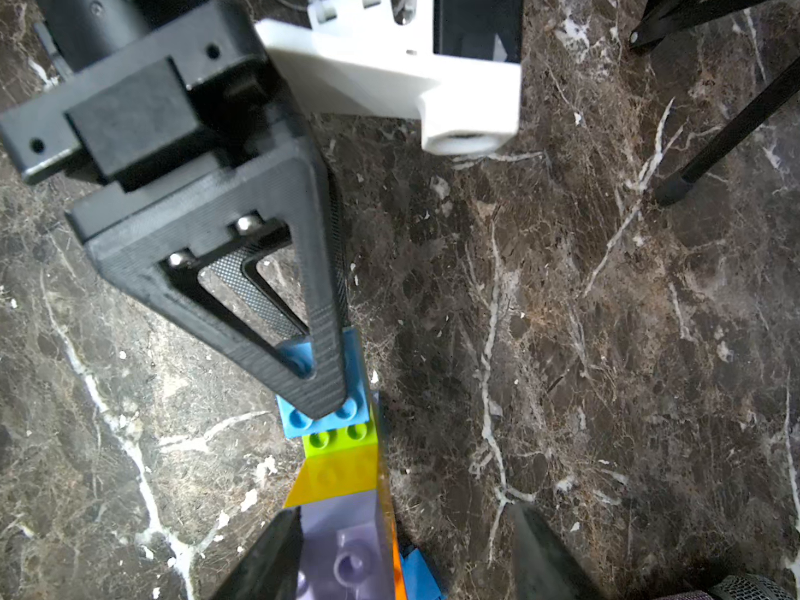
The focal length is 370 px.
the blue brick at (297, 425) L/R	Left
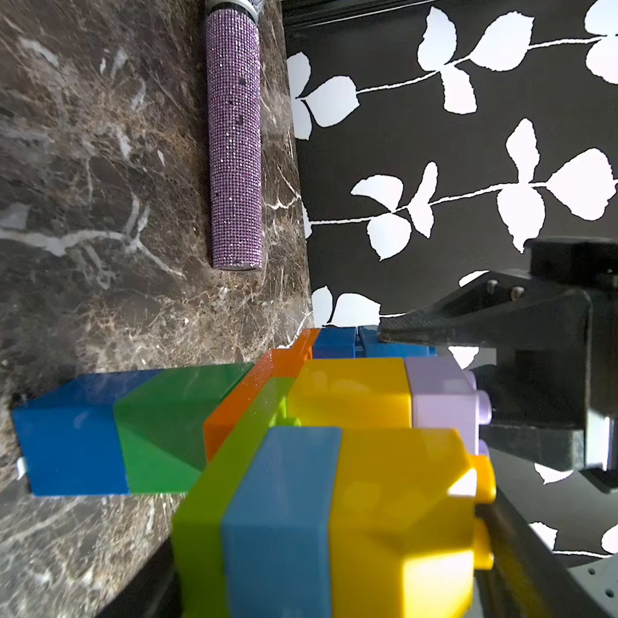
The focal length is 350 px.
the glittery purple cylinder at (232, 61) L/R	Left
